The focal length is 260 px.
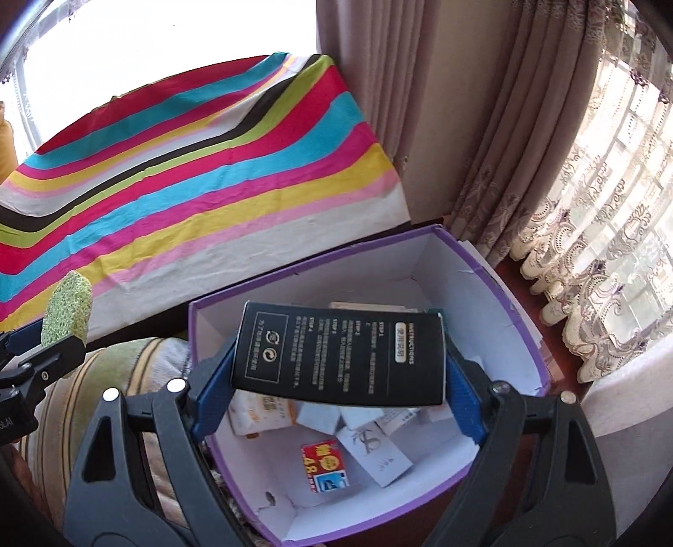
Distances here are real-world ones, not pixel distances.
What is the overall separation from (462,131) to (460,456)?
2.936 ft

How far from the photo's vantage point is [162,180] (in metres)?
0.35

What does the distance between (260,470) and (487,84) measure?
3.432 feet

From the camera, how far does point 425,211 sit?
102.7 cm

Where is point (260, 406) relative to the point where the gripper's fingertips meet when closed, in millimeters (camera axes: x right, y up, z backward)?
(-79, -104, -87)

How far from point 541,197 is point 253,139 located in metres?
0.84

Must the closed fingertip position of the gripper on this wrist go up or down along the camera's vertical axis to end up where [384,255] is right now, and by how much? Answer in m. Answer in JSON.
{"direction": "up", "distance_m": 0.044}

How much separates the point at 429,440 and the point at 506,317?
173 millimetres

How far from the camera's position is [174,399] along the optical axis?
0.200ft

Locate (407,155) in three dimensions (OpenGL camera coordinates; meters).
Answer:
(0.199, 0.318, -0.705)

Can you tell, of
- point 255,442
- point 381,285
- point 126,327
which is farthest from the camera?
point 381,285

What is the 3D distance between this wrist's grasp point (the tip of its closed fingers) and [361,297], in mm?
235

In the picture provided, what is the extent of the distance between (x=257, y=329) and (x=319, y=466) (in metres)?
0.21

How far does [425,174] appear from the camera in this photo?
843 millimetres

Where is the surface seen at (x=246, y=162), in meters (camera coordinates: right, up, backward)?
(-0.153, 0.162, -0.380)

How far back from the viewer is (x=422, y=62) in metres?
0.47

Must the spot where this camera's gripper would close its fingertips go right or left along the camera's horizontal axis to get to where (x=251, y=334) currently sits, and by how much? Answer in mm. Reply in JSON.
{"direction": "left", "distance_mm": 36}

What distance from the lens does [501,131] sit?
633 millimetres

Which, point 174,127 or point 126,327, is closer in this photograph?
point 126,327

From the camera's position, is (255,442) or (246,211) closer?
(255,442)

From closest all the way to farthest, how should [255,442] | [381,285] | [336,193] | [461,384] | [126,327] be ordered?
[461,384], [126,327], [255,442], [336,193], [381,285]

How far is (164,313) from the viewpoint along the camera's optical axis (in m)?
0.22

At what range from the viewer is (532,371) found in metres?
0.21

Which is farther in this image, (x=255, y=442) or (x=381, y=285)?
(x=381, y=285)

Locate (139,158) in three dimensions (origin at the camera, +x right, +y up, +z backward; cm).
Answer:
(-44.3, 22.8, -40.8)

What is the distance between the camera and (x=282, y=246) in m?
0.28

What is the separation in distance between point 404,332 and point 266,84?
626mm
